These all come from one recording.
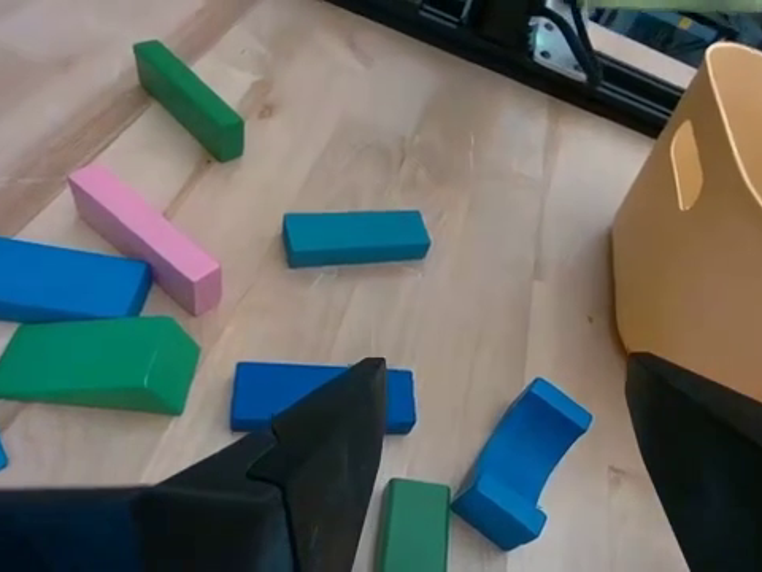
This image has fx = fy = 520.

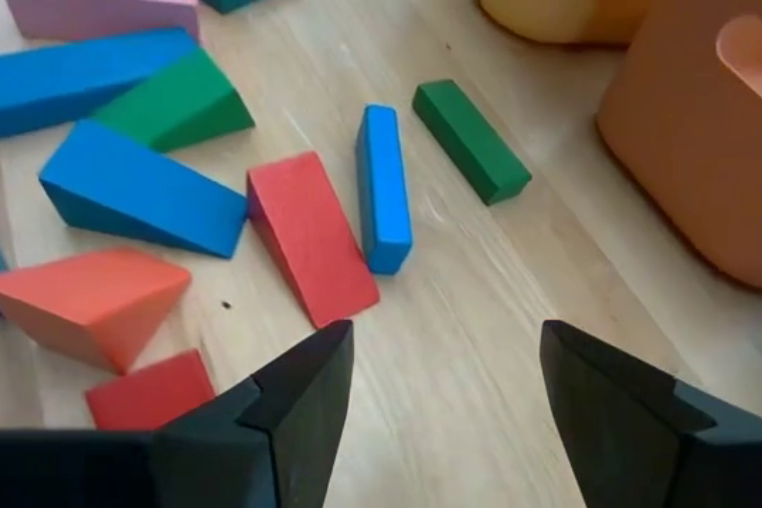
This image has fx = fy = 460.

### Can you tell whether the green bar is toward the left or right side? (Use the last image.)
right

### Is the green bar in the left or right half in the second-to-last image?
left

